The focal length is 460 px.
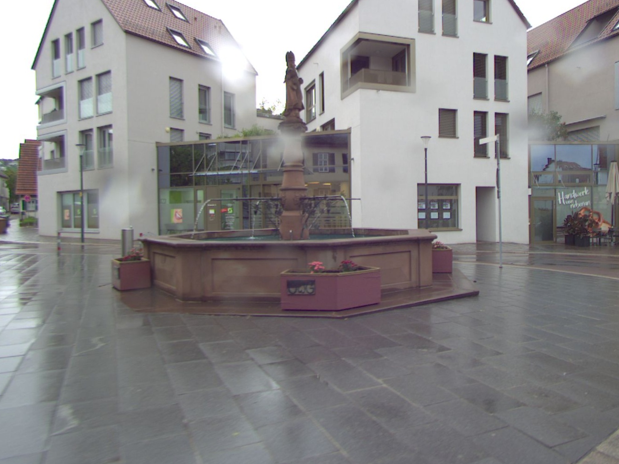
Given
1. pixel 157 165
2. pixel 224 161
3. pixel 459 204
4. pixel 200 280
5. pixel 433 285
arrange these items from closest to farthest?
1. pixel 200 280
2. pixel 433 285
3. pixel 459 204
4. pixel 224 161
5. pixel 157 165

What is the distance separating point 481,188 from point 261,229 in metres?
16.3

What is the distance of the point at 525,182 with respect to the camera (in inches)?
937

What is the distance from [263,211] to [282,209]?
511 mm

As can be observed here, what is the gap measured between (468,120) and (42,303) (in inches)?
810

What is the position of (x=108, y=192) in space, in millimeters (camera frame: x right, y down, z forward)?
(-11199, -2138, 26600)

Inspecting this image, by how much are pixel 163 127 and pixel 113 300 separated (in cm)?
2097

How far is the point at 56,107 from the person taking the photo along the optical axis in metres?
32.2

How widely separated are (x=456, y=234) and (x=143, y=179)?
17062 millimetres

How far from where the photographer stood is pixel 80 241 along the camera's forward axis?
24.8 m

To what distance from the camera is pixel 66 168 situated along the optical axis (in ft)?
96.1

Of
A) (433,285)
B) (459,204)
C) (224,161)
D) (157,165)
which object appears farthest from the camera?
(157,165)

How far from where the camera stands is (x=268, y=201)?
448 inches

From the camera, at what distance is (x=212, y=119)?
29783 mm

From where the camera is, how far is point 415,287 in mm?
8134

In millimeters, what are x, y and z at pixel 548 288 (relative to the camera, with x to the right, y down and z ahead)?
(4584, 1046, 8580)

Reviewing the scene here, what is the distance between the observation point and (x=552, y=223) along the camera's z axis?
25.7 metres

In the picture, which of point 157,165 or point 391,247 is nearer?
point 391,247

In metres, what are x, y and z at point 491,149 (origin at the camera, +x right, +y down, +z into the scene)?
(9.41, -4.08, 23.05)

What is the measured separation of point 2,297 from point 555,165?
24545mm

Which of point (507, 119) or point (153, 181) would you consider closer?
point (507, 119)

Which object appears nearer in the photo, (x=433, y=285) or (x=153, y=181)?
(x=433, y=285)

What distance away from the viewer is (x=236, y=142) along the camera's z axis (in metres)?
24.7
